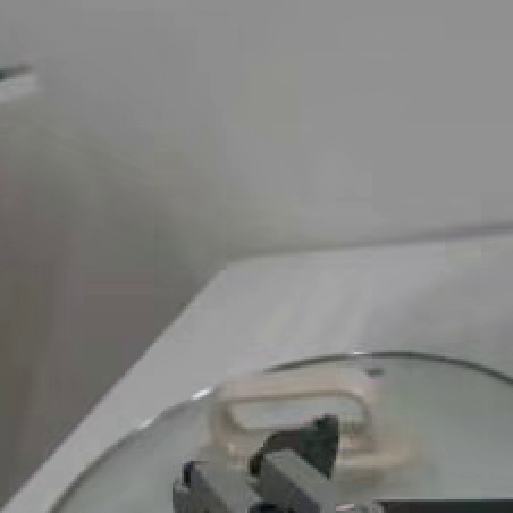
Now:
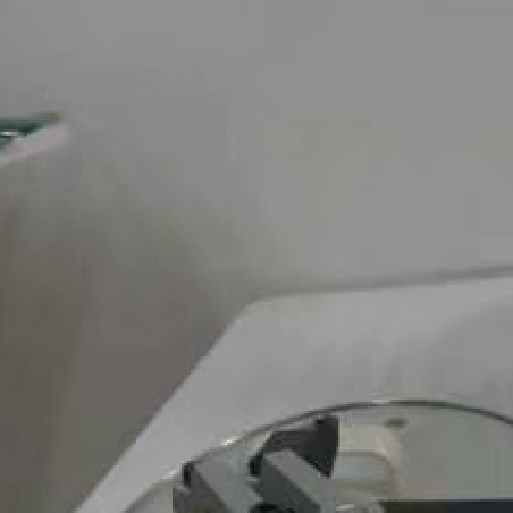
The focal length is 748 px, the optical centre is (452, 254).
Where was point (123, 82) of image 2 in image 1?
[94, 36]
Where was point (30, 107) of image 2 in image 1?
out of view
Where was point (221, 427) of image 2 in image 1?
[195, 380]
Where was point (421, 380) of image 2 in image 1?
[399, 334]
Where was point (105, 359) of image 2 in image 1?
[79, 322]
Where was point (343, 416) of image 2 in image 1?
[320, 368]
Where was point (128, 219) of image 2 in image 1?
[100, 177]
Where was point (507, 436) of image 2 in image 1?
[485, 386]
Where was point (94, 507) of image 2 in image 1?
[64, 458]
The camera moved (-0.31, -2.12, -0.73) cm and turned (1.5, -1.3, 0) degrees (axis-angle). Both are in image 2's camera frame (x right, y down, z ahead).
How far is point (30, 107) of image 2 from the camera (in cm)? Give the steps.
In image 1: out of view, so can't triangulate
Depth by eye ≈ 74.2 cm
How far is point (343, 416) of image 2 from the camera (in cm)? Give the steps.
In image 1: (320, 368)
Lens distortion: small
Without the rotation = (320, 368) rotated by (-1.5, 1.3, 0) degrees = (337, 388)
Shift in y = 388 - 416 = -28 px
Pixels from centre = 388 - 254 = 134 px
Depth = (focal length · move down - pixels from centre · move ahead) / shift = (748 · (-2.12) - 134 · (-0.73)) / (-28) = (-1585.76 - (-97.82)) / (-28) = -1487.94 / (-28) = 53.1 cm
